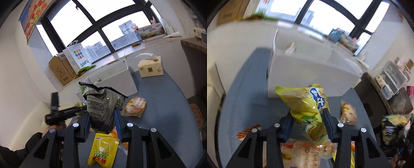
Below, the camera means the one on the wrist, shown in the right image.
**distance camera the white box at x=310, y=77
(Unit: inches) Digits only.**
7

**How far is the large wrapped bun at x=301, y=154 from where the picture was taken? (Unit: inches) Digits only.**
4

**Let me know whether the surface at x=288, y=69 is farther from the camera than 9 in.**
no

**please estimate depth for the yellow chip bag at x=306, y=103
(Unit: inches) Digits only.**
4

**What's the distance to the surface at x=301, y=88 from the camera position? (Unit: inches) Digits only.**
4

**How far away from the viewer does the surface at x=315, y=53 sit? (Unit: inches) Digits only.**
13

